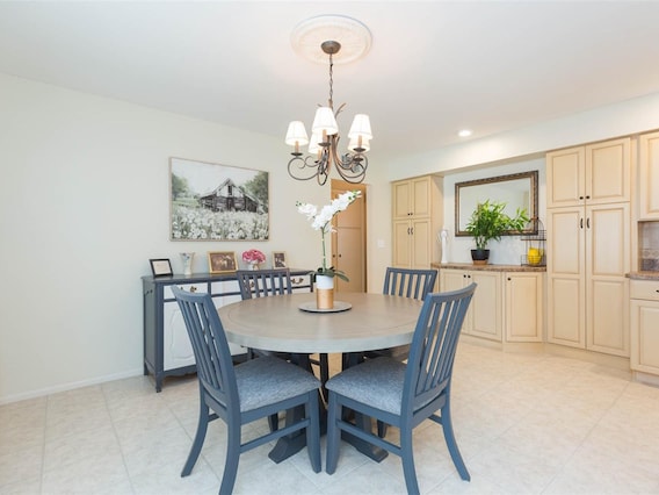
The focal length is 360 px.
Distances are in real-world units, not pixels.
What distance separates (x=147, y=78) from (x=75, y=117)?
29.5 inches

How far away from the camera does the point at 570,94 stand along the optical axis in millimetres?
2899

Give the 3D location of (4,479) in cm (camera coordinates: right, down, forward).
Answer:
(-157, 112, 173)

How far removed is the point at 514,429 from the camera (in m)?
2.15

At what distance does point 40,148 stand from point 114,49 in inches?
42.5

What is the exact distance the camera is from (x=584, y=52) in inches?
89.1

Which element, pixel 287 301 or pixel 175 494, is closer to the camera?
pixel 175 494

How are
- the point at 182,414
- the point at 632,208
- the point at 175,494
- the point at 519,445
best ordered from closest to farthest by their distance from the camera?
the point at 175,494 → the point at 519,445 → the point at 182,414 → the point at 632,208

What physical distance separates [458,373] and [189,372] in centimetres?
231

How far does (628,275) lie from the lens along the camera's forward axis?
291 cm

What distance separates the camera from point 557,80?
2.64m

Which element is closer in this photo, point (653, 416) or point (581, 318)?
point (653, 416)

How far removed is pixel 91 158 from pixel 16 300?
3.93 ft

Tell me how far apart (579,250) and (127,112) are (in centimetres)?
433

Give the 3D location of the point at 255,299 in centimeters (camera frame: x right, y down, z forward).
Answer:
(-51, 36, 245)

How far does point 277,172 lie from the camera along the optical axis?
4.04m

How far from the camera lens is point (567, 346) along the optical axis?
11.5 ft

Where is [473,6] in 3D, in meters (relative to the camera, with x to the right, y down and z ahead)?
(0.75, -1.25, 1.83)

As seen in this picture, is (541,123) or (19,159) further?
(541,123)

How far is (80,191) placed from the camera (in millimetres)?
2867

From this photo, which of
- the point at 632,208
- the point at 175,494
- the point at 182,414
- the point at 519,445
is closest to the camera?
the point at 175,494

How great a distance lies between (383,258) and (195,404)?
3284 mm

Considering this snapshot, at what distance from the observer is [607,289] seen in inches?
127
